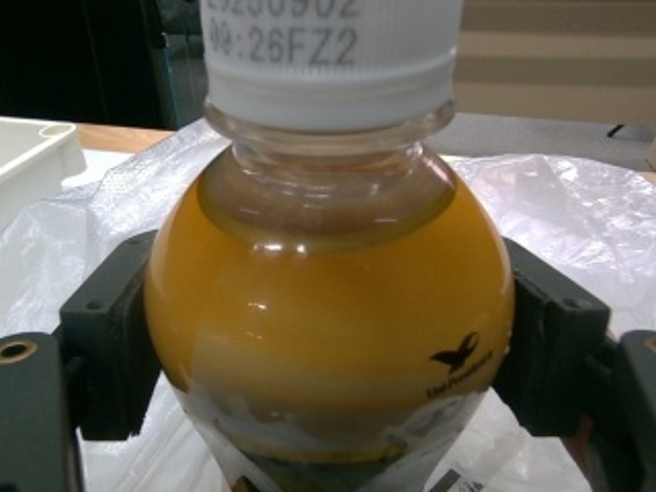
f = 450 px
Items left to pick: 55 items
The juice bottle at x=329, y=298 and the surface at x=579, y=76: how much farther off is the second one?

The range offset of the surface at x=579, y=76 beyond the juice bottle at x=329, y=298 is 122.9 cm.

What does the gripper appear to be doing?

It appears to be grasping a bottle of amber liquid.

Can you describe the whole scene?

A clear bottle with a white cap and amber liquid inside is between two dark gripper fingers. Crinkled clear plastic is spread out behind and around it, and part of a pale tray or bin is visible at the left edge.

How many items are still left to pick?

There are 55 items left to pick.

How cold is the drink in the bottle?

I can't tell the drink's temperature from a photo.

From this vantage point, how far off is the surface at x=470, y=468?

From the lens, the surface at x=470, y=468 is about 17.1 cm away.

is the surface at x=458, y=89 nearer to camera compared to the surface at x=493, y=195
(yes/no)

no

